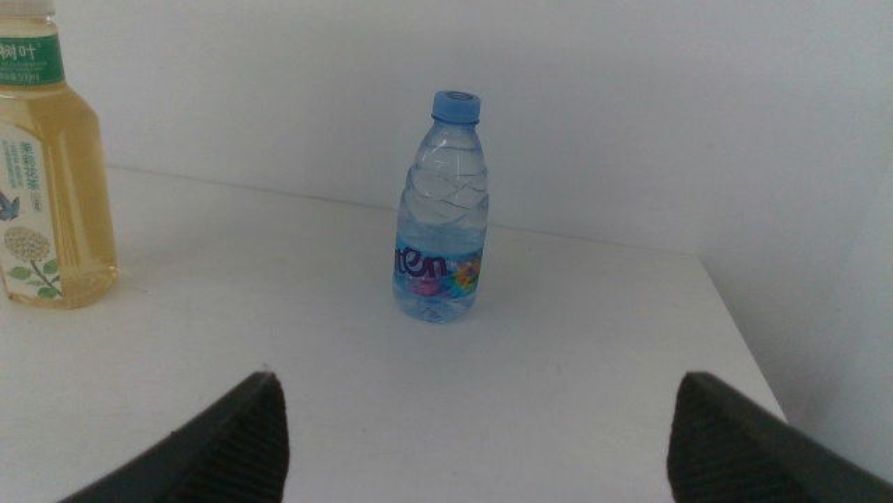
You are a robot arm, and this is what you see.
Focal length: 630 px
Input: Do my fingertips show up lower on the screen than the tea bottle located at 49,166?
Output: Yes.
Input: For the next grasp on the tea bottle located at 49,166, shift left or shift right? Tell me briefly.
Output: Left for the tea bottle located at 49,166.
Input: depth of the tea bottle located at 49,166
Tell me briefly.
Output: Approximately 15in.
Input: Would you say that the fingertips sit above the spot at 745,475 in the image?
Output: Yes.
